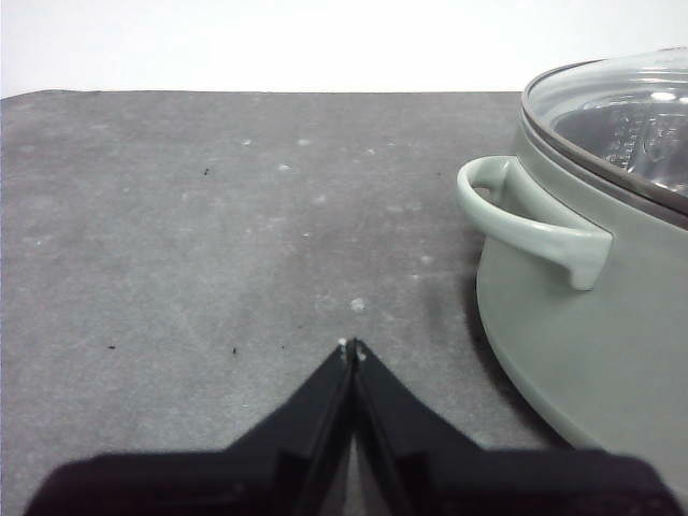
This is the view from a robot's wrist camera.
Operator: Please report the distance between the lens and the spot at (323, 173). In inches, please. Number only.
Robot: 19.7
Operator: Tell me how far it is between the spot at (191, 125) and the spot at (533, 161). In inches, please. Number only.
Robot: 20.0
Operator: Tell me which of the spot at (533, 161) and the spot at (285, 122) is more distant from the lens.
Robot: spot at (285, 122)
Operator: From this vantage point, how far off is the spot at (196, 272)? In inches, please. Number only.
Robot: 14.1
Operator: From where this photo was taken, how far away is the spot at (77, 212)? In inches, please. Number only.
Robot: 17.0
Operator: From this vantage point, how far off is the spot at (617, 441)? In inches, please. Number only.
Robot: 7.8
Operator: How far does the camera sit from the spot at (191, 125)? In inches, please. Number only.
Robot: 24.1
Operator: how far between the spot at (196, 272) and the spot at (77, 212)
In inches, please. Number only.
Robot: 6.0
